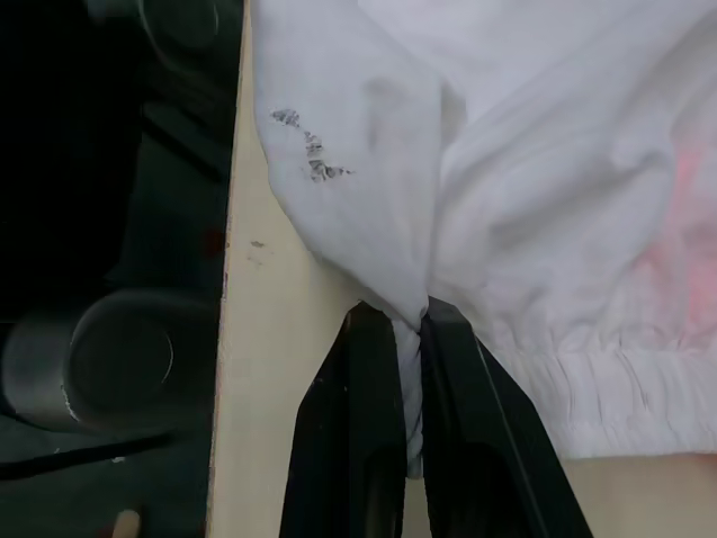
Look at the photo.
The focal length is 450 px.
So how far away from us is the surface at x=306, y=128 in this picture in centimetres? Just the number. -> 8.6
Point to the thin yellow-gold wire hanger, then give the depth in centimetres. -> no thin yellow-gold wire hanger in view
